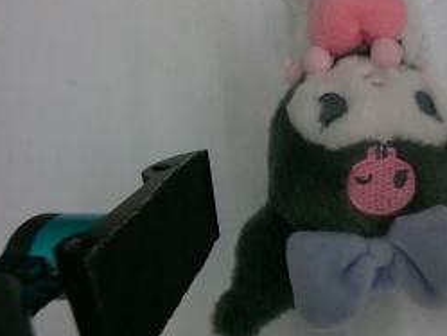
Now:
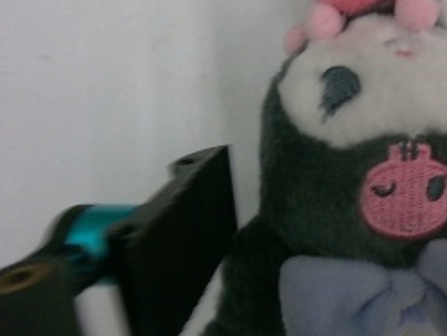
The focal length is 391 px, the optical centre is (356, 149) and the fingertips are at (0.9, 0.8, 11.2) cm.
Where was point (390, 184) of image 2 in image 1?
[368, 175]
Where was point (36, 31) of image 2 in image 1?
[63, 59]
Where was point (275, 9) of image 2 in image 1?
[272, 45]
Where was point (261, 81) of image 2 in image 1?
[260, 104]
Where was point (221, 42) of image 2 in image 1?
[226, 71]
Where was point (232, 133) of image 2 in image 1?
[233, 147]
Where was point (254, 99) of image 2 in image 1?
[254, 118]
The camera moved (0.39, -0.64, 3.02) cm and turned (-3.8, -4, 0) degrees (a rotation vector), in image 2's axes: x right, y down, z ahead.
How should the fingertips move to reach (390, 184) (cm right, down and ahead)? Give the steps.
Same point in image 1: (368, 175)
Lens distortion: small
With the camera's turn undone = (368, 175) rotated by (3.8, 4, 0) degrees = (395, 149)
Shift in y = 149 - 184 = -35 px
Pixels from centre = 149 - 149 = 0 px
Depth = (focal length · move down - pixels from centre · move ahead) / shift = (391 · (-0.64) - 0 · 3.02) / (-35) = (-250.24 - 0) / (-35) = -250.24 / (-35) = 7.1 cm
Right of the camera = (x - centre x) · depth / focal length = (390 - 356) · 7.1 / 391 = 0.6 cm
Down from the camera = (y - centre y) · depth / focal length = (184 - 149) · 7.1 / 391 = 0.6 cm
From the fingertips = (right, down, depth) - fingertips = (0.6, 0.6, 7.1) - (0.9, 0.8, 11.2) = (-0.3, -0.2, -4.1) cm
If I closed now, would that point be between the fingertips? maybe
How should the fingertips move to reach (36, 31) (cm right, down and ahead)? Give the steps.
Same point in image 1: (63, 59)
Lens distortion: small
With the camera's turn undone = (63, 59) rotated by (3.8, 4, 0) degrees = (99, 36)
Shift in x = 99 - 36 = 63 px
Pixels from centre = 99 - 356 = -257 px
Depth = (focal length · move right - pixels from centre · move ahead) / shift = (391 · 0.39 - (-257) · 3.02) / 63 = (152.49 - (-776.14)) / 63 = 928.63 / 63 = 14.7 cm
Right of the camera ≈ -12.2 cm
Down from the camera ≈ -4.5 cm
From the fingertips = (right, down, depth) - fingertips = (-12.2, -4.5, 14.7) - (0.9, 0.8, 11.2) = (-13.1, -5.3, 3.5) cm
If I closed now, would that point be between the fingertips? no
